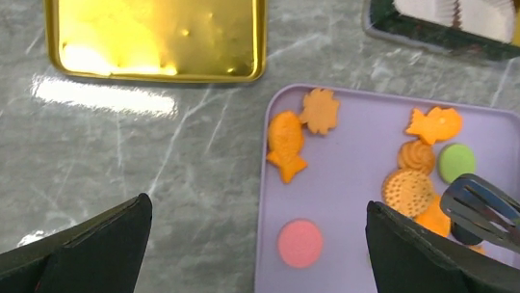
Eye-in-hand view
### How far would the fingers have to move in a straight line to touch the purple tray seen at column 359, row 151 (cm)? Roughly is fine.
It's 24cm.

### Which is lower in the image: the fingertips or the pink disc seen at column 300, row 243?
In the image, the pink disc seen at column 300, row 243 appears lower than the fingertips.

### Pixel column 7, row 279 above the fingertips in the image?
No.

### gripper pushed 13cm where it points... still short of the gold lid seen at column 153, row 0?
yes

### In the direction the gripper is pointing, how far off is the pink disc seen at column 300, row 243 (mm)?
The pink disc seen at column 300, row 243 is 83mm ahead.

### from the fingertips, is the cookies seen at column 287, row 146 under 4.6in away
no

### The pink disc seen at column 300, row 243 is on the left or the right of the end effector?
Going by the photo, right.

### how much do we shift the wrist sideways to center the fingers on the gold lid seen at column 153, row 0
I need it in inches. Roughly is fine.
I'd say 4in to the left.

